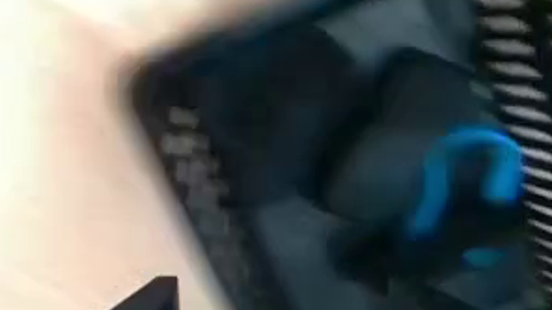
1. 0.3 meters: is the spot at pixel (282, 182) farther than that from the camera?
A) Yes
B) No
B
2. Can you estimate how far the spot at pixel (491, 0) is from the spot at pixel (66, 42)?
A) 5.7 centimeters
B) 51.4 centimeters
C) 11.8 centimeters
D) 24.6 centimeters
C
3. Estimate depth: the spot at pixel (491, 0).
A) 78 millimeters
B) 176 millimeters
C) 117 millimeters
B
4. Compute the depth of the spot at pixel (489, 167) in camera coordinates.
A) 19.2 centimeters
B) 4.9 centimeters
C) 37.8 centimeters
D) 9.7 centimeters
A
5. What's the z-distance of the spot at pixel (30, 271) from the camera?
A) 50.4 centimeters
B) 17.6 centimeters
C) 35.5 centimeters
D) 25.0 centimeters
B
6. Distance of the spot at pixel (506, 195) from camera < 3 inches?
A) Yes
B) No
B
